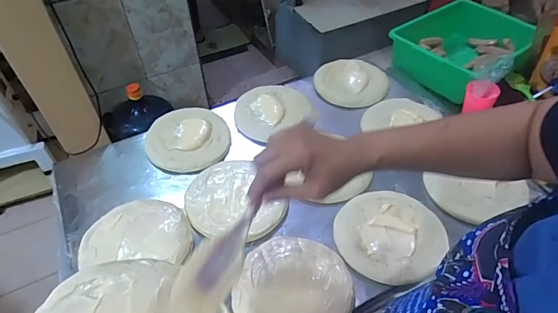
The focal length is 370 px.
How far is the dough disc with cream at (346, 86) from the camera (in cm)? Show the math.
Edge pixels: (313, 83), (389, 83)
Actual size ≈ 21.1 cm
Size in pixels = 389 − 313 = 76 px
Depth = focal length × actual size ÷ size in pixels = 370 × 21.1 ÷ 76 = 102.7 cm
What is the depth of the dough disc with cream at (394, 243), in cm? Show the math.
Edge pixels: (333, 238), (448, 238)
Actual size ≈ 22.1 cm
Size in pixels = 448 − 333 = 115 px
Depth = focal length × actual size ÷ size in pixels = 370 × 22.1 ÷ 115 = 71.1 cm
